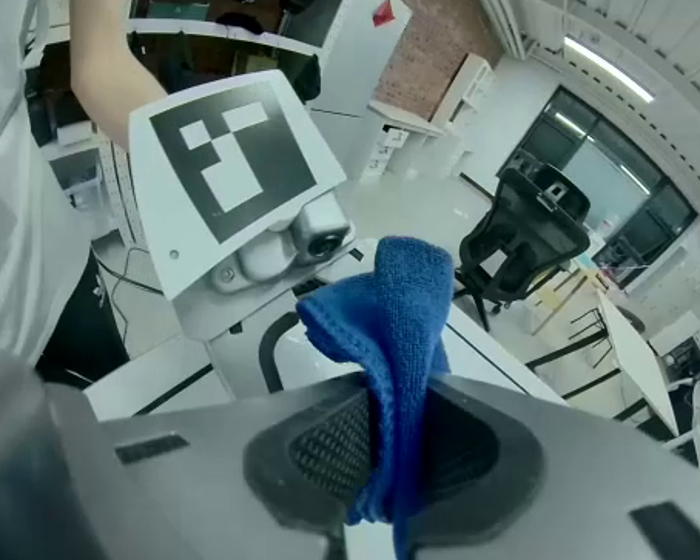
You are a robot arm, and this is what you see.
Out of the cloth near (395, 318) and the point at (329, 128), closest to the camera is the cloth near (395, 318).
Measured from the camera, the point at (586, 178) is 2.48 m away.
Between the point at (400, 176) and the cloth near (395, 318), the distance is 2.98 m.
